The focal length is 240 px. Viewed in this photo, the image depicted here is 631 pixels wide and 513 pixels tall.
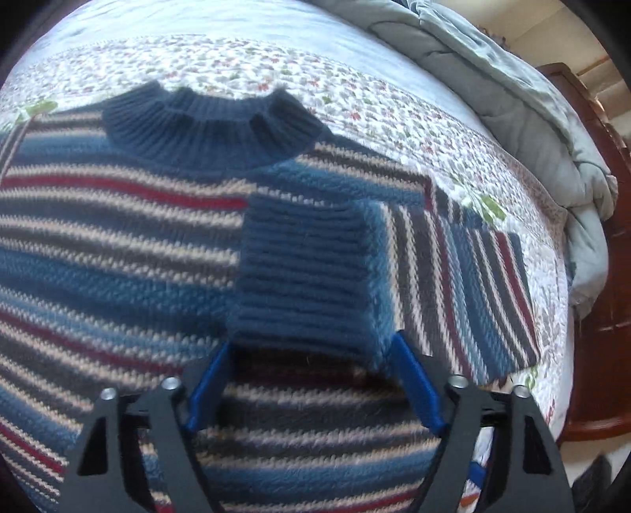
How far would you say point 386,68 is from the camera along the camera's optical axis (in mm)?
294

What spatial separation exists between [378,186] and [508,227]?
249mm

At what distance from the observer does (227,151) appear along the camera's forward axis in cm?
14.2

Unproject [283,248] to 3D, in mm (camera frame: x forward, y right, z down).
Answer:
(125, -16, -10)

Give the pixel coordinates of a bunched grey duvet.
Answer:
[512, 98]

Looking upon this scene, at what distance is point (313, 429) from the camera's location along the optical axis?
0.114m

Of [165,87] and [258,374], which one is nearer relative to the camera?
[258,374]

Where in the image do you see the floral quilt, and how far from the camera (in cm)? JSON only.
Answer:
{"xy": [355, 98], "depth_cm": 22.8}

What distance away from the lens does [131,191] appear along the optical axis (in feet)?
0.362

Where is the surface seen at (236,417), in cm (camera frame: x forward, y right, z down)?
(10.2, -4.0, 7.5)

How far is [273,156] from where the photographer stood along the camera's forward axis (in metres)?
0.153

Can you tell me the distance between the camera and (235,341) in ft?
0.332

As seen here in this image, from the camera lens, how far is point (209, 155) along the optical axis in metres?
0.136

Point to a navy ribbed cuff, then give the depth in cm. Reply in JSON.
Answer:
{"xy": [308, 276], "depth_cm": 11.9}

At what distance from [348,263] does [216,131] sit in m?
0.130

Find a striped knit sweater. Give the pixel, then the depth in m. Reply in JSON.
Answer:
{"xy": [118, 245], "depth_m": 0.101}

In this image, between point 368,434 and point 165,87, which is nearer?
point 368,434

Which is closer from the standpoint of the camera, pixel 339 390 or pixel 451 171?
pixel 339 390

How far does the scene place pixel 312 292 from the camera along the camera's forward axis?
0.116m

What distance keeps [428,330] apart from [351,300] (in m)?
0.055

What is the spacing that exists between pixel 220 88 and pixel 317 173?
13.6 centimetres
